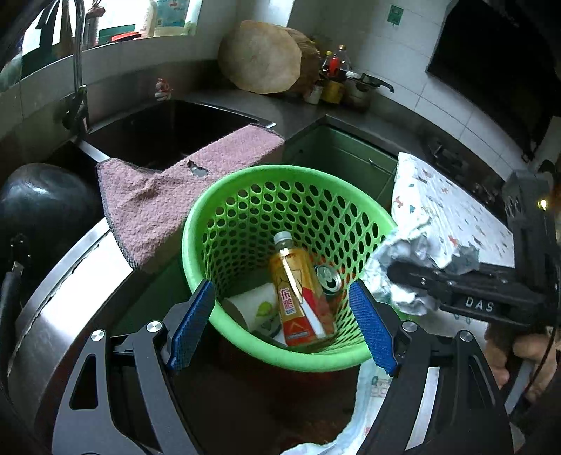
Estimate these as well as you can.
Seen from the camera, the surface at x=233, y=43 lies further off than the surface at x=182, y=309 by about 20.1 in.
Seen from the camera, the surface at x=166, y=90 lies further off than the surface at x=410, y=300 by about 13.6 in.
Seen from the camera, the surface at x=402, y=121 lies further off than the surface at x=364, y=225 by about 26.6 in.
